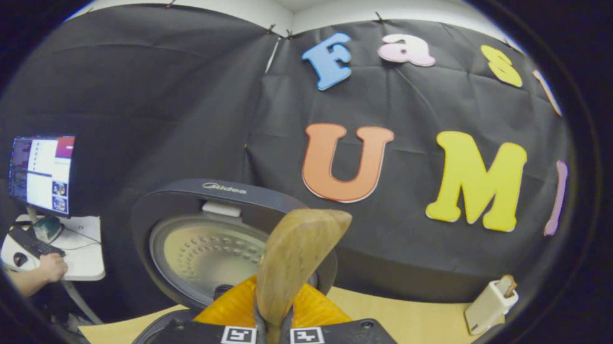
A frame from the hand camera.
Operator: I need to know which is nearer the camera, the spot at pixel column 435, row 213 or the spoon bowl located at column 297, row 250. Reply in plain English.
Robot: The spoon bowl located at column 297, row 250 is the nearer one.
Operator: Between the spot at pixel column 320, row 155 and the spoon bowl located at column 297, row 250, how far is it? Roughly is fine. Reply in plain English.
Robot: Just about 677 millimetres.
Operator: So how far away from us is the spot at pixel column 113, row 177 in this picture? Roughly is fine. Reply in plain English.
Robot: I'd say 650 millimetres.
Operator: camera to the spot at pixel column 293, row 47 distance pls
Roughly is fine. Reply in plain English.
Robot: Somewhere near 929 millimetres.
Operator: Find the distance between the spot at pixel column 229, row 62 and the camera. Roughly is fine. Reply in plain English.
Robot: I'd say 832 millimetres.
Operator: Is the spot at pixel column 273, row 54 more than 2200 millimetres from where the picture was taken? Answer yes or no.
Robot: No
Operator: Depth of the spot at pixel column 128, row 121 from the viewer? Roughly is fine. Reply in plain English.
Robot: It's roughly 703 millimetres from the lens.
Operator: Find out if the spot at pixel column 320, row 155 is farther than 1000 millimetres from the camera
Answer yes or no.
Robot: No
